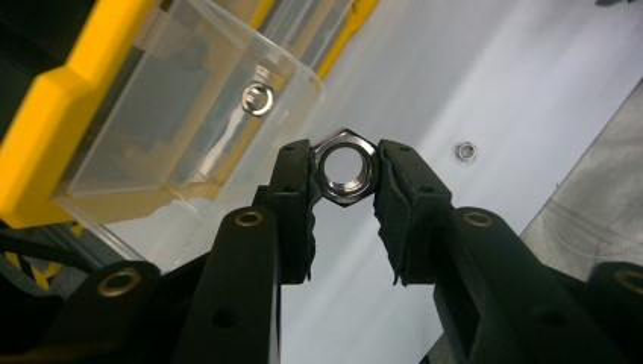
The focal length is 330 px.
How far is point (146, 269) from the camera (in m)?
0.065
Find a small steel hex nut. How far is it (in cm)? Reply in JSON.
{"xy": [349, 193], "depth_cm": 11.1}
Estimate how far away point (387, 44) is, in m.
0.416
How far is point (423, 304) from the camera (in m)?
0.418
